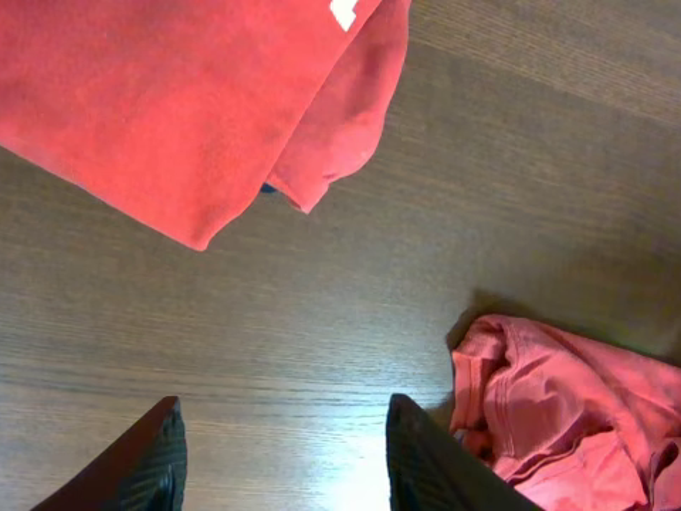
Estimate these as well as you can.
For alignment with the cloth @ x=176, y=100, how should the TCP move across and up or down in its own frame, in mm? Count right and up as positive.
(-40, 50)
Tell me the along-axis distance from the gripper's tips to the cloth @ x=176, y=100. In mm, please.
104
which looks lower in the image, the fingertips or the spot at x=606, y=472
the spot at x=606, y=472
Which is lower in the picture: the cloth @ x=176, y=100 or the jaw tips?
the jaw tips
